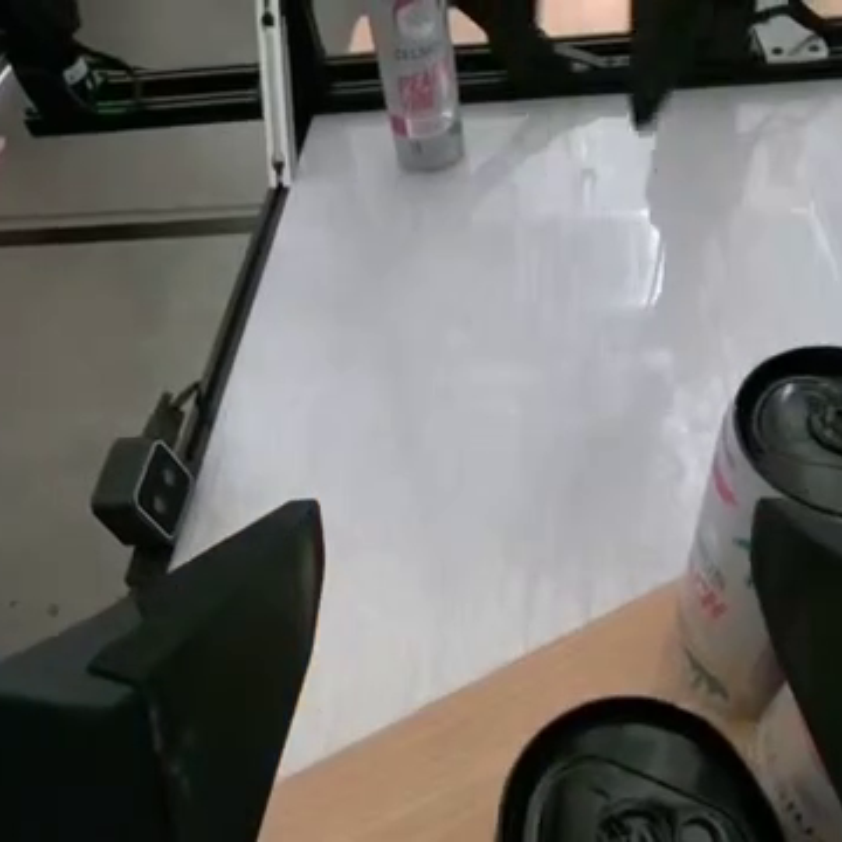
Question: To reach the dark lid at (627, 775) from the image centre, should the gripper move away from or towards the image's left edge? Format: JSON
Answer: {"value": "away from"}

Question: From the camera's own point of view, is the dark lid toward its right or left? Format: JSON
Answer: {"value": "right"}

